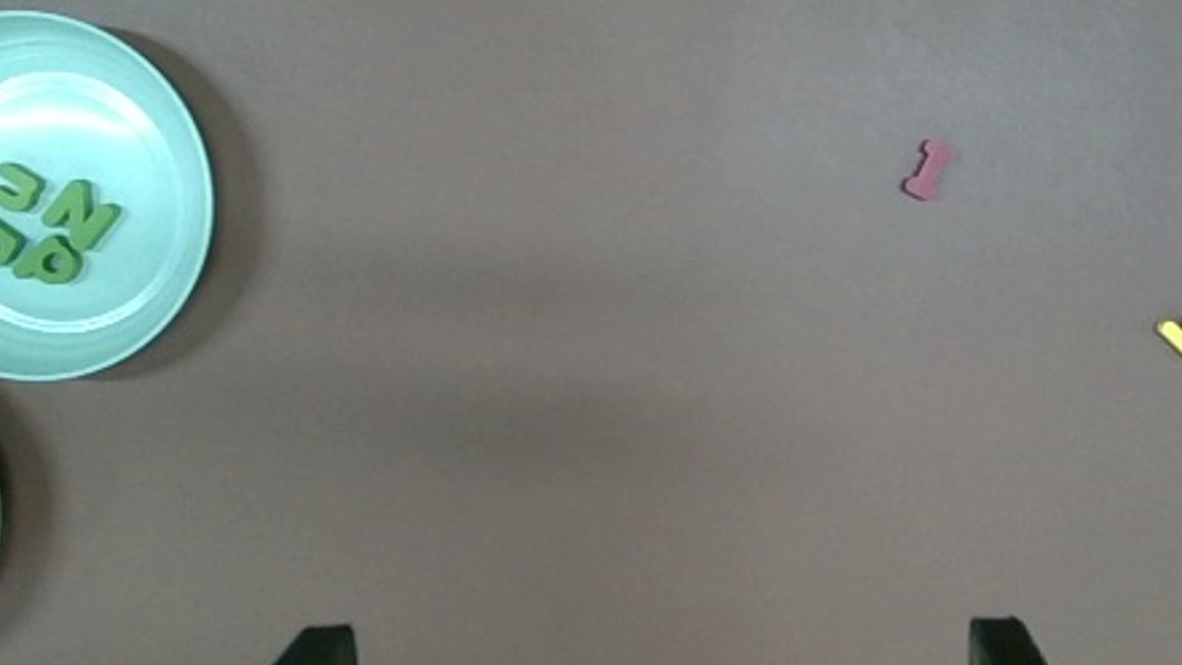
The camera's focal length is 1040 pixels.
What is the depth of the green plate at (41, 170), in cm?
56.1
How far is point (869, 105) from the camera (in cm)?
57.5
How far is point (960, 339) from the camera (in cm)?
58.5
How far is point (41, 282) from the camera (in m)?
0.574
